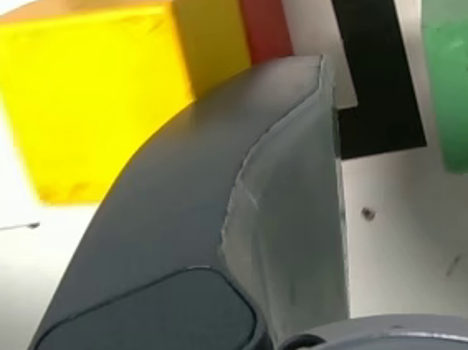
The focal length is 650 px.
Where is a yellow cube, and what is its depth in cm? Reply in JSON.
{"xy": [96, 61], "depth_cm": 11.9}
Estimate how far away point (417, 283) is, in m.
0.229
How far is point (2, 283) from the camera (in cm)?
25.6
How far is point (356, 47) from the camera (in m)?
0.196
